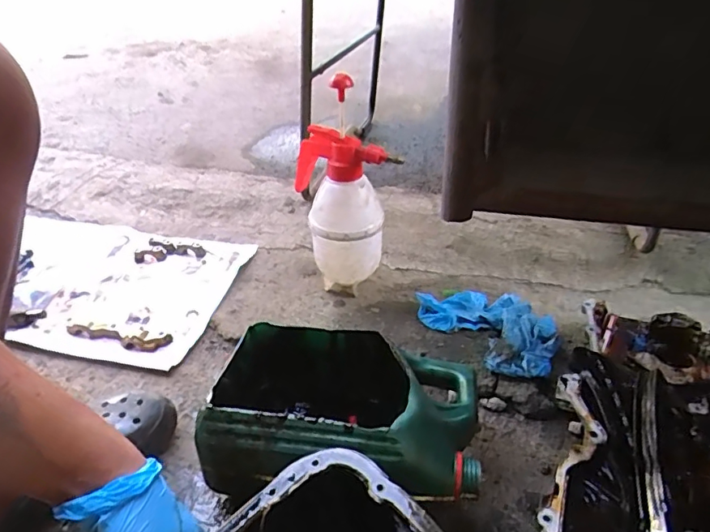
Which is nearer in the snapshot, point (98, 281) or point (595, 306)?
point (595, 306)

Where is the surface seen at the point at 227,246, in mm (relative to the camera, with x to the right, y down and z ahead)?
(-235, -35, 938)

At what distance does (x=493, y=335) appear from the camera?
72.9 centimetres

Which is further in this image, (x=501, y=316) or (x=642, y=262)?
(x=642, y=262)

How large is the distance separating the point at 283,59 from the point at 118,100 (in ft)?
2.070

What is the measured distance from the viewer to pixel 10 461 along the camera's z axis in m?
0.298

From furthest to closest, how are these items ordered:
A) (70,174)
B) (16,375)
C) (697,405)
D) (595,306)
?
1. (70,174)
2. (595,306)
3. (697,405)
4. (16,375)

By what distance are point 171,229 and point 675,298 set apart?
2.929ft

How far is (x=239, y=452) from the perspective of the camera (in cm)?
48.0

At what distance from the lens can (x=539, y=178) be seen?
0.576m

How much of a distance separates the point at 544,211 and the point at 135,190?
87.7 centimetres

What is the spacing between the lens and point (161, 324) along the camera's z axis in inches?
30.99

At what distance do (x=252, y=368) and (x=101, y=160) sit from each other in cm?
92.9

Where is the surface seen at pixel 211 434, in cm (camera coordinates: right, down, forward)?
(-13.5, 15.9, 48.1)

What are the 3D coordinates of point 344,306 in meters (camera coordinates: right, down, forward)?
(-0.016, 0.063, 0.803)

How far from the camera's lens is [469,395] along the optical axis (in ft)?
1.829

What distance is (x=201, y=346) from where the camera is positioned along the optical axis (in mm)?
763

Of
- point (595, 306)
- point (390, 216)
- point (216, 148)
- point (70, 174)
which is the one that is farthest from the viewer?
point (216, 148)

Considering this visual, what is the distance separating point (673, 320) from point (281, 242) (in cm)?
63.3

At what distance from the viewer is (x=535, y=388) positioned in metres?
0.644

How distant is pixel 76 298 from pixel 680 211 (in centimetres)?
89.1

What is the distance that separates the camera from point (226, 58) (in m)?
2.054
